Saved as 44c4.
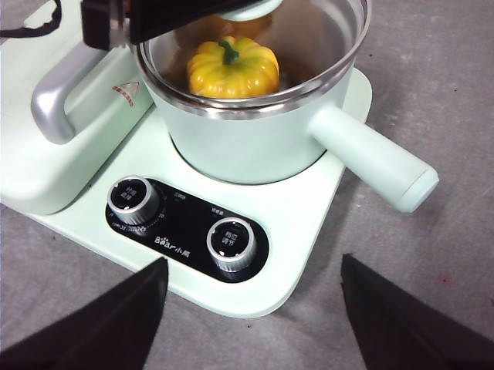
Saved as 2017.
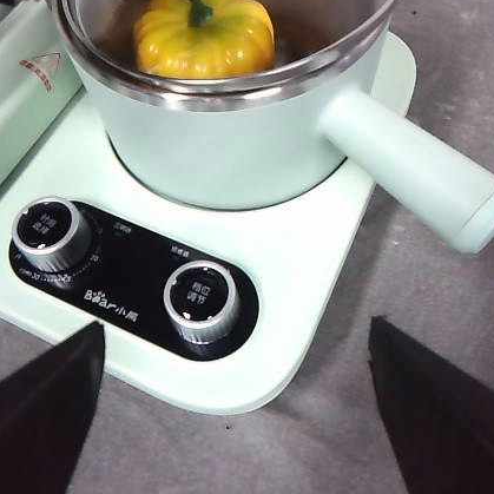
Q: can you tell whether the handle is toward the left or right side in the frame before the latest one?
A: right
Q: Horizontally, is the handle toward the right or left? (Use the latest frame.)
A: right
